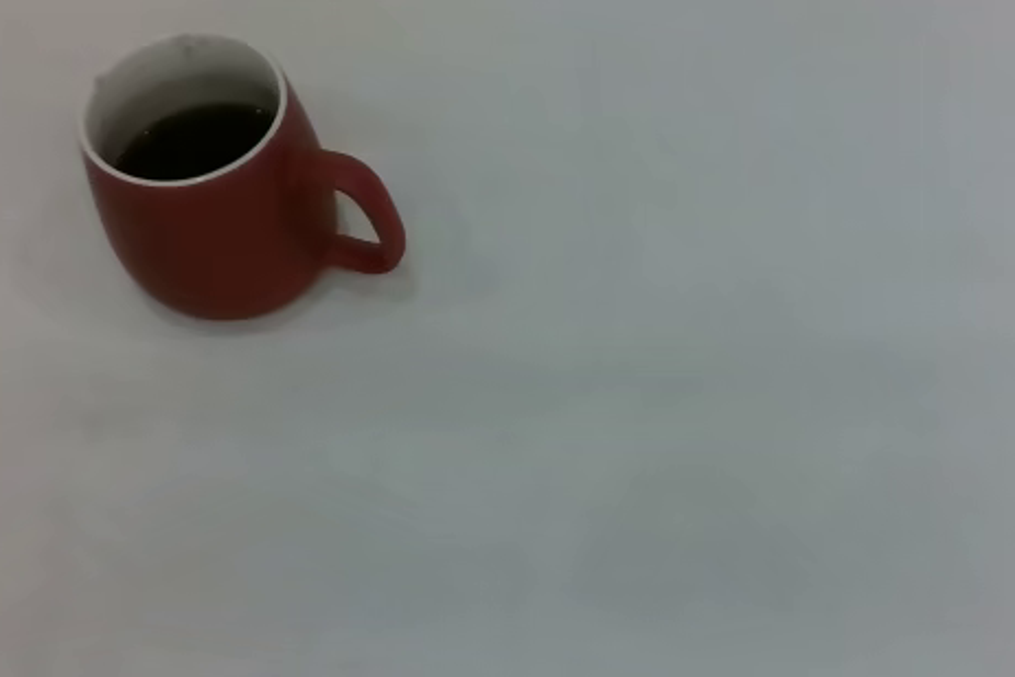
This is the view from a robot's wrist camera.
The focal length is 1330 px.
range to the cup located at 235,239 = 52.9 centimetres
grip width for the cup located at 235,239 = 8.9 centimetres
